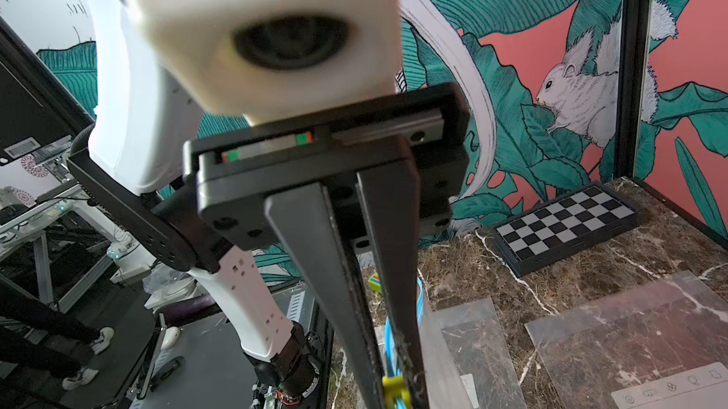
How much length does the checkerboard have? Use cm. 24.8 centimeters
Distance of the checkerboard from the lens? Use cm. 61.7 centimeters
